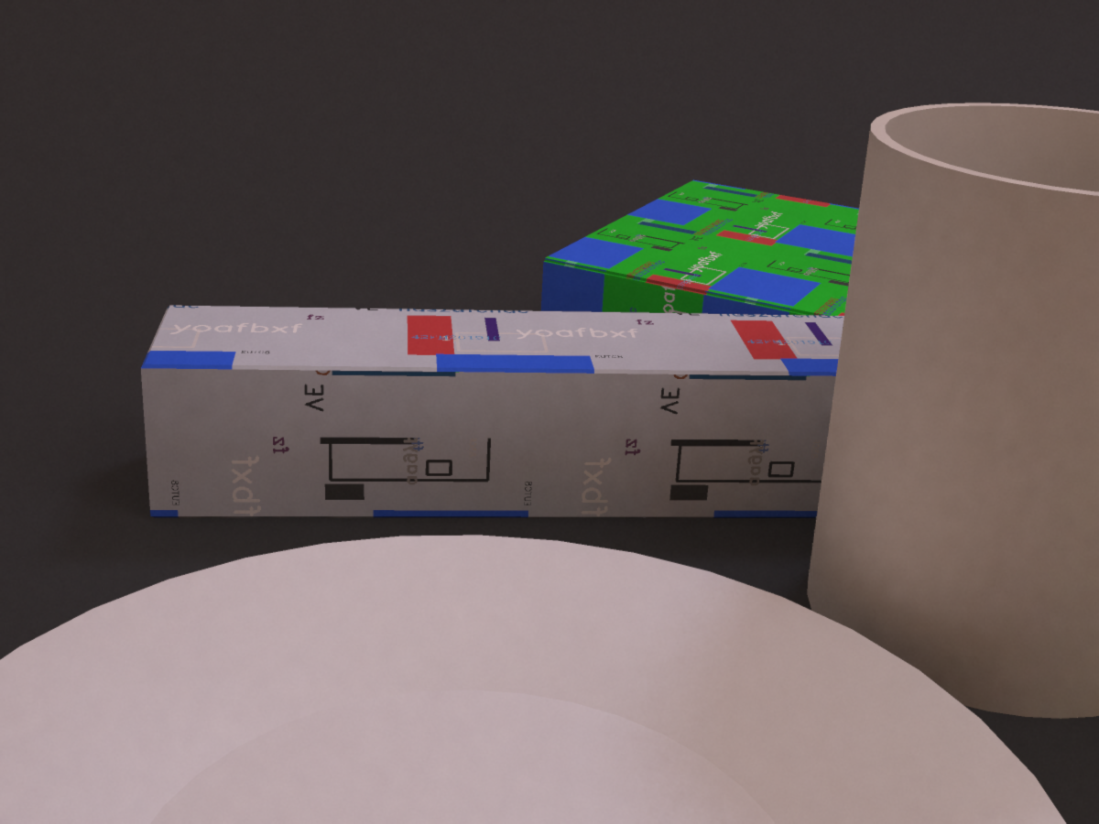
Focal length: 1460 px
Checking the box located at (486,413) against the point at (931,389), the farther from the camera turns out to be the box located at (486,413).
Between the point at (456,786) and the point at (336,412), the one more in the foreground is the point at (456,786).
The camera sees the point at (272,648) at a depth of 0.30 m.
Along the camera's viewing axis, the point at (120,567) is 0.35 m out.
